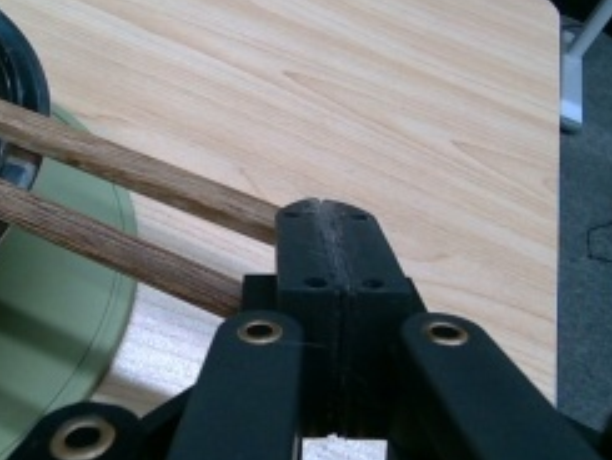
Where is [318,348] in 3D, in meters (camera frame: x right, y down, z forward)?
(0.002, 0.018, 0.081)

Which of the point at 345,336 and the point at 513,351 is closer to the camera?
the point at 345,336

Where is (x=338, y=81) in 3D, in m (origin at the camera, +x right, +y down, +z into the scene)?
(0.014, -0.064, 0.235)

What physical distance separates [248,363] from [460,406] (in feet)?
0.08

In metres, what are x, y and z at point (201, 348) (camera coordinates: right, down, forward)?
(-0.029, 0.032, 0.146)

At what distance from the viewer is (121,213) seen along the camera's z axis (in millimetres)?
161

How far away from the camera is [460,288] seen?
18.2 cm

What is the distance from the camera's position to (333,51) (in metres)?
0.25

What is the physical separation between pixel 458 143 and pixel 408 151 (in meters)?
0.03

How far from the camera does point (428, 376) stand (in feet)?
0.22

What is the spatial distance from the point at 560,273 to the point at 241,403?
3.995 ft

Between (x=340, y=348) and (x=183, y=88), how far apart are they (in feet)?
0.51

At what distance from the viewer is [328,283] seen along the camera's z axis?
0.268 feet

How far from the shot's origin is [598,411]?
3.196 ft

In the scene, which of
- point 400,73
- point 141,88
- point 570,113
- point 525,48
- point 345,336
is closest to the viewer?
point 345,336

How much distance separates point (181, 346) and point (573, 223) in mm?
1284

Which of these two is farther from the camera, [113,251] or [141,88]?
[141,88]

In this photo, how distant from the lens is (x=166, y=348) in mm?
144

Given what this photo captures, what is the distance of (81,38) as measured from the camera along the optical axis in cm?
21.3

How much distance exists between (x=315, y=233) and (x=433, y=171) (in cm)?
12.9

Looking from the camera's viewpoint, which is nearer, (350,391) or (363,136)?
(350,391)

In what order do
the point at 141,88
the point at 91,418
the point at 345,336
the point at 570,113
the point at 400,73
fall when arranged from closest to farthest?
the point at 91,418, the point at 345,336, the point at 141,88, the point at 400,73, the point at 570,113

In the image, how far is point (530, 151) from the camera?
23.9cm
